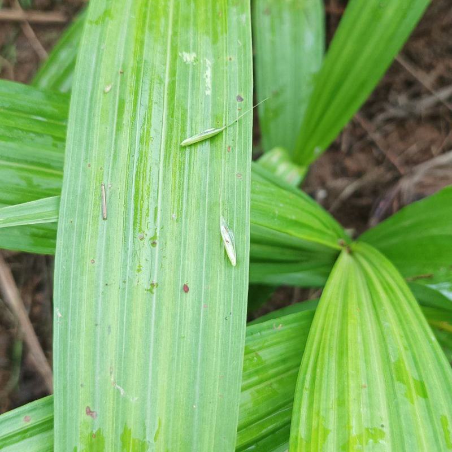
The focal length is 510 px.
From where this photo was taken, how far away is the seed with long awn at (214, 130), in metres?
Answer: 0.104
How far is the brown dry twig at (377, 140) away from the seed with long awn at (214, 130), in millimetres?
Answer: 89
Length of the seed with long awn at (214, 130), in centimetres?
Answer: 2.0
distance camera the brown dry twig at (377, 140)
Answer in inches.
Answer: 6.9
